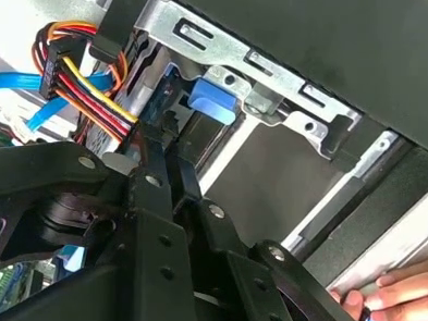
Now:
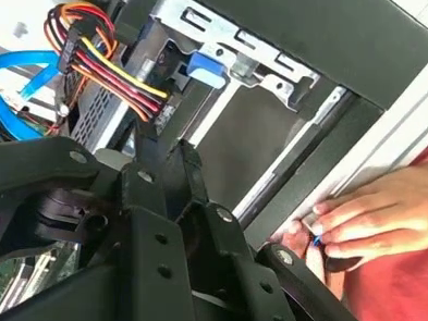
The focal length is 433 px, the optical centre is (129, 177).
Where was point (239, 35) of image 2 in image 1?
[250, 57]
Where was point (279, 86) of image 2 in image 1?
[308, 127]
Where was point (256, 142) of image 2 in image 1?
[287, 195]
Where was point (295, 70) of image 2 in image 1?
[327, 105]
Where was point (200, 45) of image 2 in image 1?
[205, 69]
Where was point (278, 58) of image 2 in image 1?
[303, 89]
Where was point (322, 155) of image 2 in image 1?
[365, 218]
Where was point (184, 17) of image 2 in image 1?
[178, 32]
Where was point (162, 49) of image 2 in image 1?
[165, 76]
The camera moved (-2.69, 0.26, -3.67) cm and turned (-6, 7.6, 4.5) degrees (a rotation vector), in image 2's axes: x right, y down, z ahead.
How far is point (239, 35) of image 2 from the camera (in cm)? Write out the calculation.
In image 1: (250, 57)
Lens distortion: small
With the camera's turn undone = (250, 57) rotated by (6, -7.6, -4.5) degrees = (182, 3)
Parallax in x = 182 - 239 = -57 px
Pixels from centre = 182 - 129 = 53 px
Depth = (focal length * move right - pixels from centre * move ahead) / parallax = (433 * (-2.69) - 53 * (-3.67)) / (-57) = (-1164.77 - (-194.51)) / (-57) = -970.26 / (-57) = 17.0 cm
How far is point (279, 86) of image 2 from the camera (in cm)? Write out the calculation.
In image 1: (308, 127)
Lens distortion: small
With the camera's turn undone = (308, 127) rotated by (6, -7.6, -4.5) degrees = (241, 72)
Parallax in x = 241 - 279 = -38 px
Pixels from centre = 241 - 129 = 112 px
Depth = (focal length * move right - pixels from centre * move ahead) / parallax = (433 * (-2.69) - 112 * (-3.67)) / (-38) = (-1164.77 - (-411.04)) / (-38) = -753.73 / (-38) = 19.8 cm
